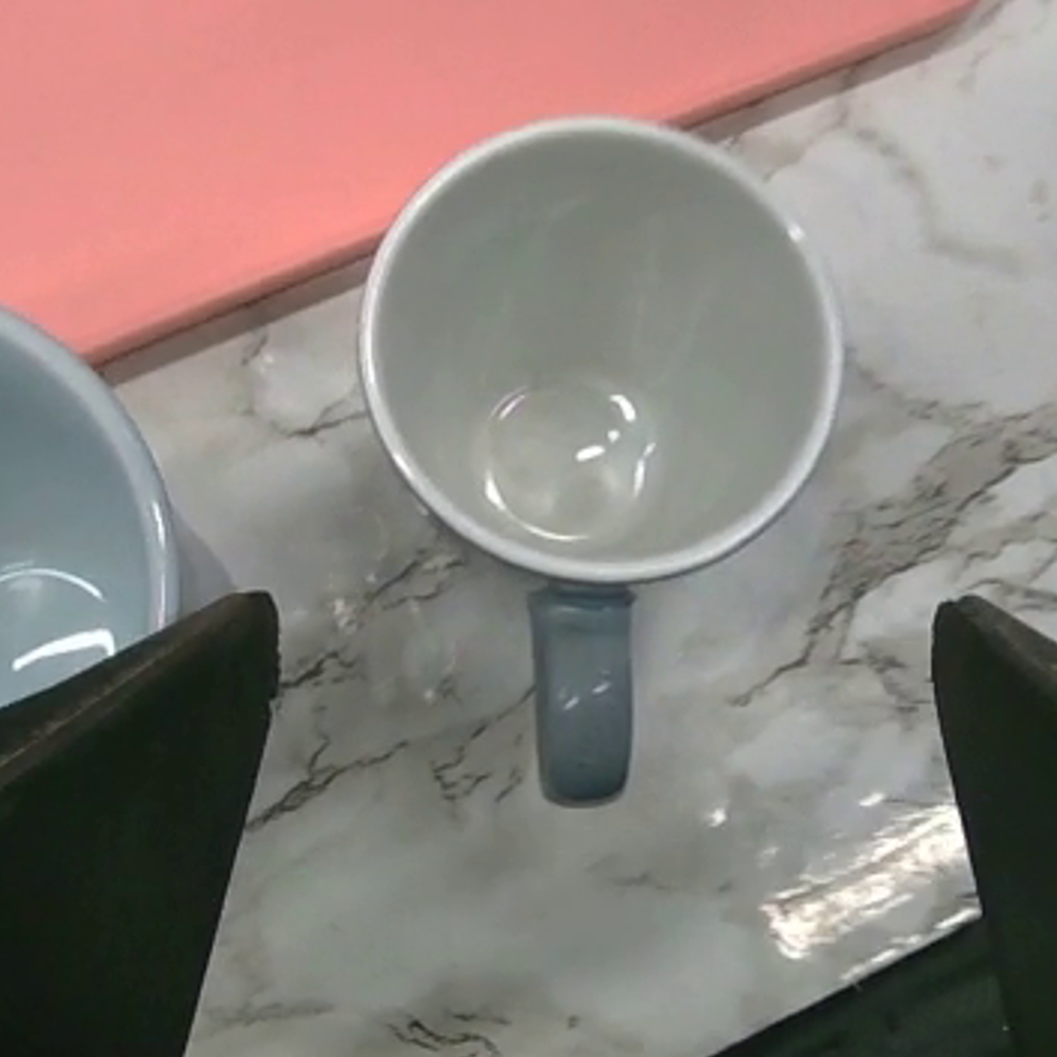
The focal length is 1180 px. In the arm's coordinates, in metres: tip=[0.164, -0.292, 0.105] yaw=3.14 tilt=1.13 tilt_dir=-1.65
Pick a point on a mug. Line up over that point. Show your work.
Mug: at (600, 333)
Going straight down, the gripper lands at: (583, 650)
Offset right in the image ≈ 0.007 m
Offset up in the image ≈ 0.066 m
Image right, in the arm's axes = (cos(yaw), sin(yaw)) = (cos(3.14), sin(3.14)) = (-1.000, 0.002)
Image up, in the arm's axes = (-sin(yaw), cos(yaw)) = (-0.002, -1.000)
Move = offset right * image right + offset up * image up = 0.007 * (-1.000, 0.002) + 0.066 * (-0.002, -1.000) = (-0.007, -0.066) m
Goal = tip + move = (0.164, -0.292) + (-0.007, -0.066) = (0.157, -0.358) m
Length of the move = sqrt((-0.007)^2 + (-0.066)^2) = 0.066 m
Lined up before moving (within 0.02 m)? 0.066 >= 0.02, so no
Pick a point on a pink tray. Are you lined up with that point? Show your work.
Pink tray: at (115, 79)
Going straight down, the gripper lands at: (583, 650)
Offset right in the image ≈ -0.097 m
Offset up in the image ≈ 0.129 m
Image right, in the arm's axes = (cos(yaw), sin(yaw)) = (cos(3.14), sin(3.14)) = (-1.000, 0.002)
Image up, in the arm's axes = (-sin(yaw), cos(yaw)) = (-0.002, -1.000)
Move = offset right * image right + offset up * image up = -0.097 * (-1.000, 0.002) + 0.129 * (-0.002, -1.000) = (0.097, -0.129) m
Goal = tip + move = (0.164, -0.292) + (0.097, -0.129) = (0.261, -0.421) m
Length of the move = sqrt(0.097^2 + (-0.129)^2) = 0.161 m
Lined up (within 0.02 m)? 0.161 >= 0.02, so no
